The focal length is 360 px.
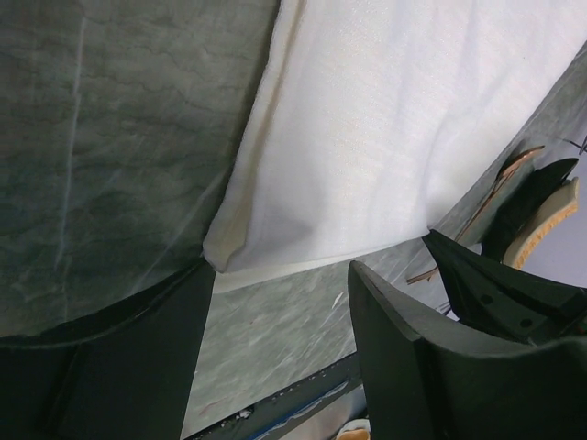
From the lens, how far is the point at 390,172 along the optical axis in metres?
0.192

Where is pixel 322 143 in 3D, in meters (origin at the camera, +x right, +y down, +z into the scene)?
(0.012, -0.032, 0.147)

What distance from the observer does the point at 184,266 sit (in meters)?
0.146

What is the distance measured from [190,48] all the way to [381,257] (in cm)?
24.0

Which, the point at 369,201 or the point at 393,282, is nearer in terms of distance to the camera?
the point at 369,201

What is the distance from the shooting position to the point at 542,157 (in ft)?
1.726

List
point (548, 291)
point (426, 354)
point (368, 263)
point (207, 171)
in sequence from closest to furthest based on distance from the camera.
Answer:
point (426, 354), point (207, 171), point (548, 291), point (368, 263)

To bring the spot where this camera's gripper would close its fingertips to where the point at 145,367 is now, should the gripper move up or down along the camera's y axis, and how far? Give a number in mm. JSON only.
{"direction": "down", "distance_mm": 17}

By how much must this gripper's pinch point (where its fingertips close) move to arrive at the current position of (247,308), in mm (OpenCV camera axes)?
(-19, 30, 51)

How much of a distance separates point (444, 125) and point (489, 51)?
0.141ft

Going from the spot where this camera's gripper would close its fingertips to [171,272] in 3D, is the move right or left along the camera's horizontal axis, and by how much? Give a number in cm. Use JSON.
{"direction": "left", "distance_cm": 4.2}

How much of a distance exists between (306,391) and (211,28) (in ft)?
1.262

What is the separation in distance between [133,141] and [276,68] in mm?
51

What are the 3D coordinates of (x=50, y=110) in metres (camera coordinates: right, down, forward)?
(-0.057, -0.026, 0.083)

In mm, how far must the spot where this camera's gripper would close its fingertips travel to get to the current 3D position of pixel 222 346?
88

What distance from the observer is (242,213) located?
143 mm

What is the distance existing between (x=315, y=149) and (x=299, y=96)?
2.5cm

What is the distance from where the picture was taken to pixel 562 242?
0.712 metres

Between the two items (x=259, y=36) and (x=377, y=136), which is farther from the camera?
(x=377, y=136)

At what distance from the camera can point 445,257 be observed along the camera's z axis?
0.969 ft

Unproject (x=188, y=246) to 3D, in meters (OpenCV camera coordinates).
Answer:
(-0.041, 0.009, 0.141)

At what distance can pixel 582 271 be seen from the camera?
69.3 centimetres

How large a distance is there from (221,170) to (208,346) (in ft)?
0.372

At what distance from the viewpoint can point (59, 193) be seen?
0.096 m

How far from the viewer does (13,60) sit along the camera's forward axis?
7.4cm

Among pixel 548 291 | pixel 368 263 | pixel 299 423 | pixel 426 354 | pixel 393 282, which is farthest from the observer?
pixel 299 423

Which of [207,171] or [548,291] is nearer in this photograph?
[207,171]
